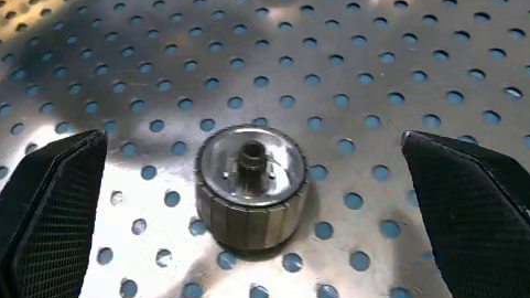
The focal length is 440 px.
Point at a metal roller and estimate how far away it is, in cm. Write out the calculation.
Position in the image: (250, 168)
Opposite edges: (252, 126), (252, 248)
Span in pixels = 248 - 126 = 122 px
Actual span ≈ 3.6 cm
Depth = focal length * actual span / span in pixels = 440 * 3.6 / 122 = 13.0 cm
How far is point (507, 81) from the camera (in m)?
0.160
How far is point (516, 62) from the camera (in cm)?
16.4
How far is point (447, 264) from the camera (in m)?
0.084
